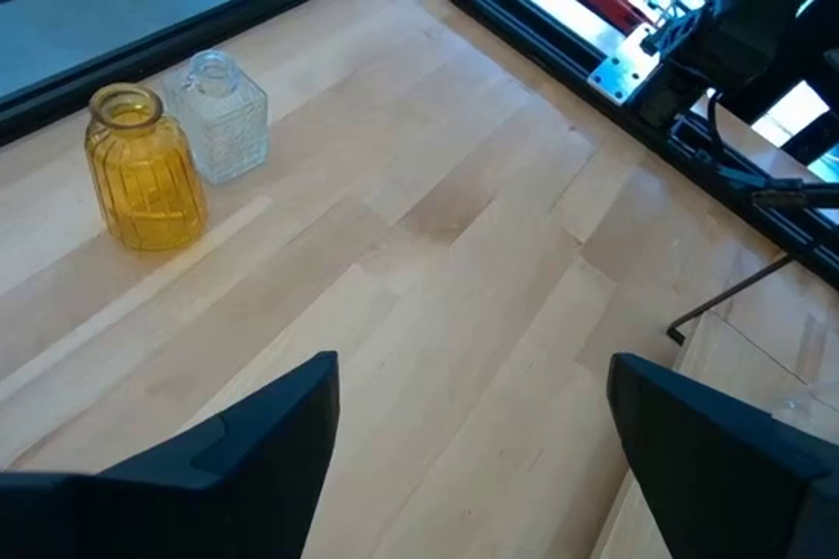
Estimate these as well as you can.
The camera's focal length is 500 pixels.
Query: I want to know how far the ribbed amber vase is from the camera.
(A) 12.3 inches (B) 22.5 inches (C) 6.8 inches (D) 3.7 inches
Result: (A) 12.3 inches
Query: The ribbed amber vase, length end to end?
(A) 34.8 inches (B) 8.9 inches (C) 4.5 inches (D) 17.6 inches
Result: (C) 4.5 inches
